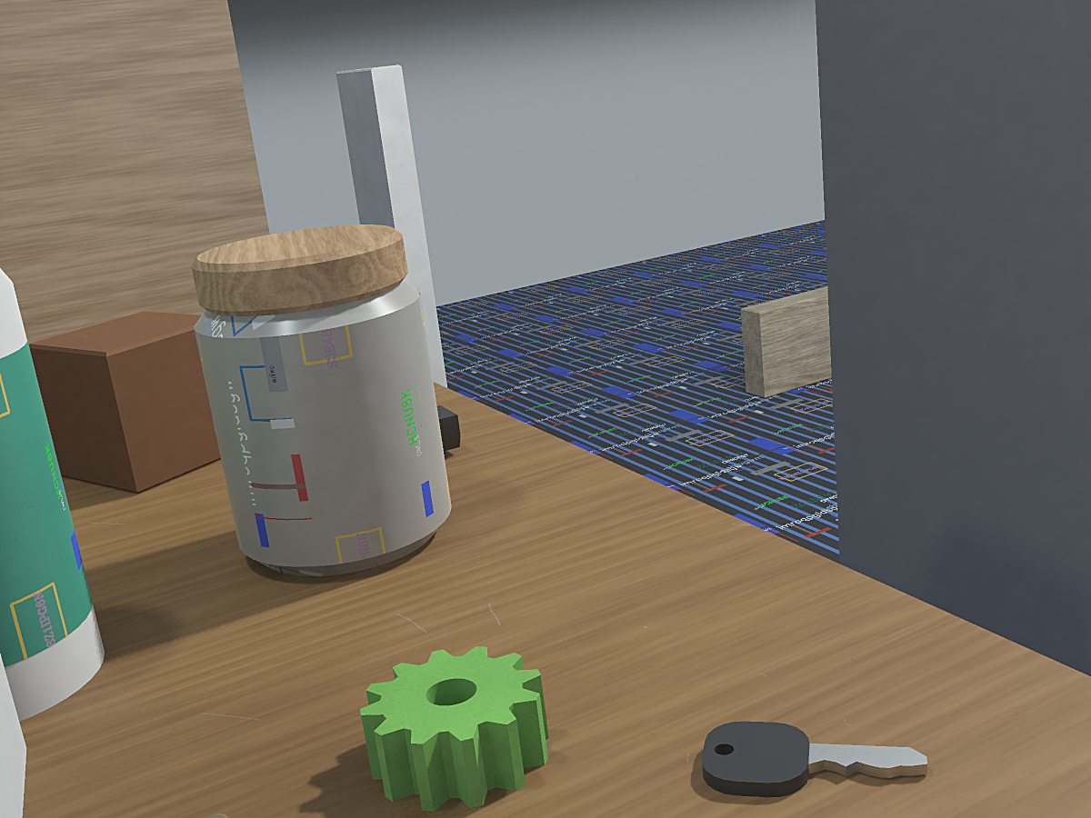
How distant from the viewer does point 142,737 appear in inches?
11.00

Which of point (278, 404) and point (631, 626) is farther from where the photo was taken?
point (278, 404)

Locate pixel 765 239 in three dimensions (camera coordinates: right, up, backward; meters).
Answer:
(1.033, 0.794, -5.597)

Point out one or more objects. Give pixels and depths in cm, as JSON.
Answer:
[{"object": "gear", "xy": [459, 734], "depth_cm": 23.7}, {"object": "jar", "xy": [322, 398], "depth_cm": 33.4}]

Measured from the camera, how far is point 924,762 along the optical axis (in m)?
0.232

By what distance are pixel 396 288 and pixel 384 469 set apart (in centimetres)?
5.3

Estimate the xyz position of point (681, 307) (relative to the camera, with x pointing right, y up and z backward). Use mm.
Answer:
(507, 378, -4457)

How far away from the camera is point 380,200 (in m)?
2.525

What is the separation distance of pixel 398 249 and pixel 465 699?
0.144m

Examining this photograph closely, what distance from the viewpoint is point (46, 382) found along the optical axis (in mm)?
460

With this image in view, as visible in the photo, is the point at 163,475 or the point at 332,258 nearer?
the point at 332,258

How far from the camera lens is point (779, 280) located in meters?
4.715

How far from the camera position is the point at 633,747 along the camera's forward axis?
0.253 metres

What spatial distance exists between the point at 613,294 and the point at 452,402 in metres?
4.343

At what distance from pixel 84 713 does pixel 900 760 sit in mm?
192

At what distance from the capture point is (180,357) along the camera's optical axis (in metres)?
0.455

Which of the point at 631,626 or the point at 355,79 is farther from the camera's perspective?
the point at 355,79

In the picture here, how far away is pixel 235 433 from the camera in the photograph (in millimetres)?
344
